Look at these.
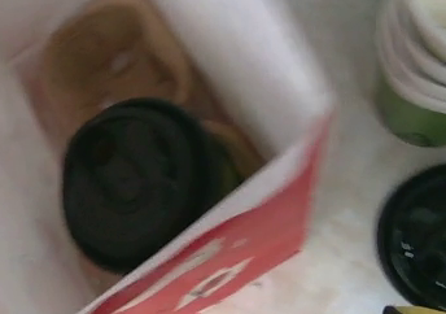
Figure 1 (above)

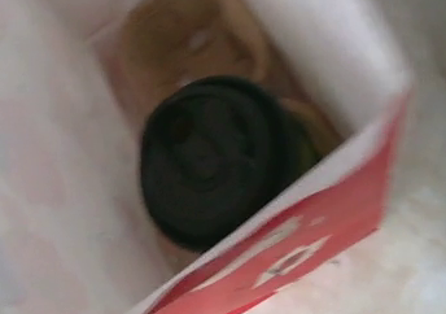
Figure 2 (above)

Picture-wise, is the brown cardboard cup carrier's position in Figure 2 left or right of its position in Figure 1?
right

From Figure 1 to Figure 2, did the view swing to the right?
no

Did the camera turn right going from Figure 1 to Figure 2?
no

